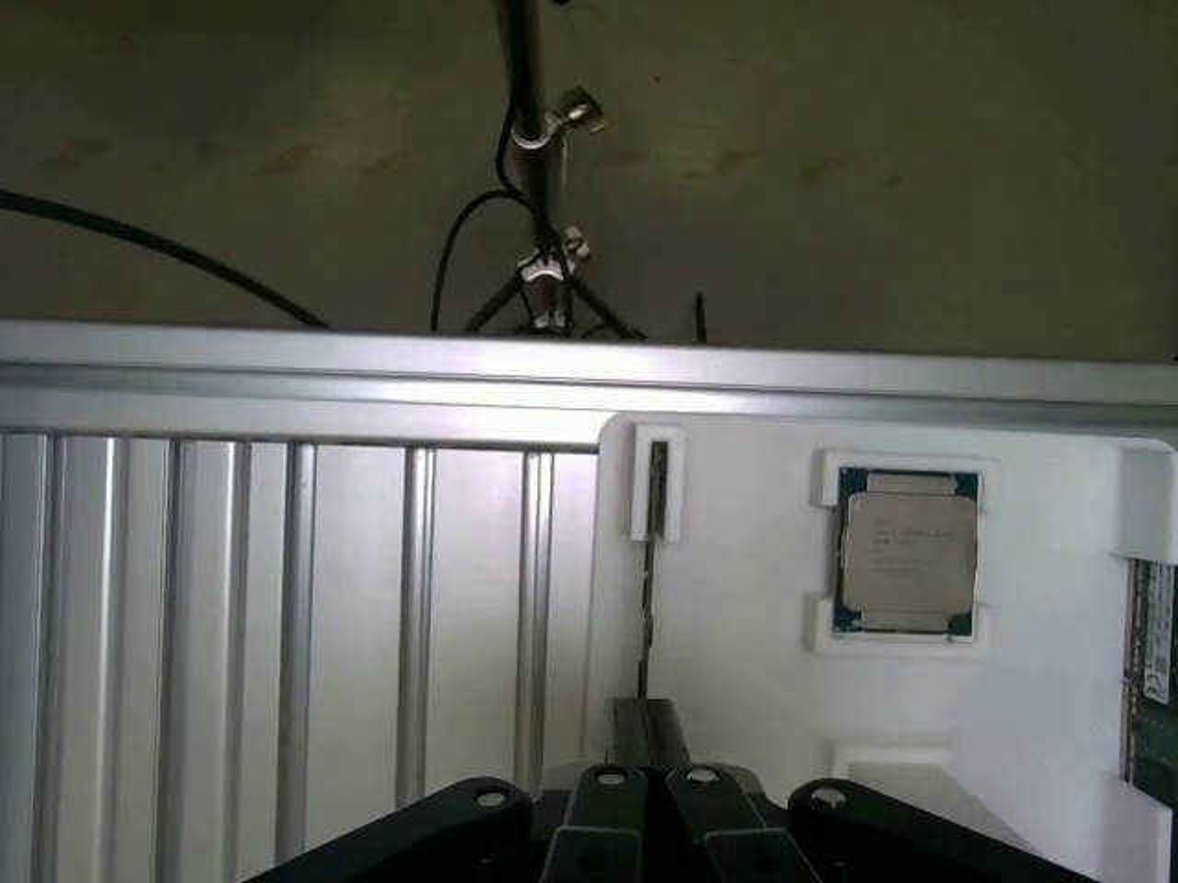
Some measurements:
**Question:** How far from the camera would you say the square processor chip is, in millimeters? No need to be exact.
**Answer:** 224

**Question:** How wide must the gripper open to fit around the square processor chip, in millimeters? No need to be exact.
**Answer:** 43

